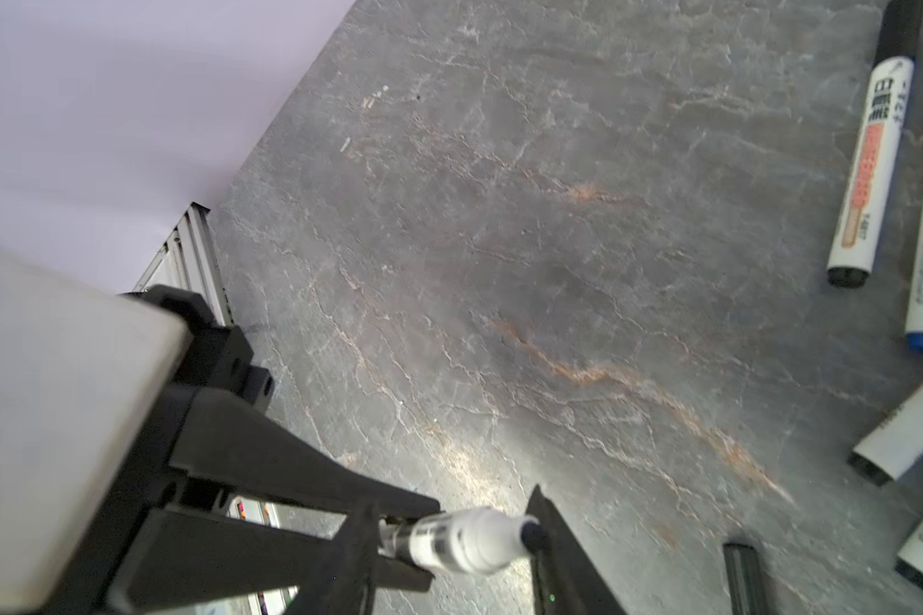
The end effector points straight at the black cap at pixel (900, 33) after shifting 8.5 inches to the right and 4.4 inches up.
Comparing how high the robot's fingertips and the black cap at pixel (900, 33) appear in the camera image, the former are lower.
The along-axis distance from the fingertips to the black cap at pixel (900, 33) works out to 6.1 inches.
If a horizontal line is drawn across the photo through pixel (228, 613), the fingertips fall above it.
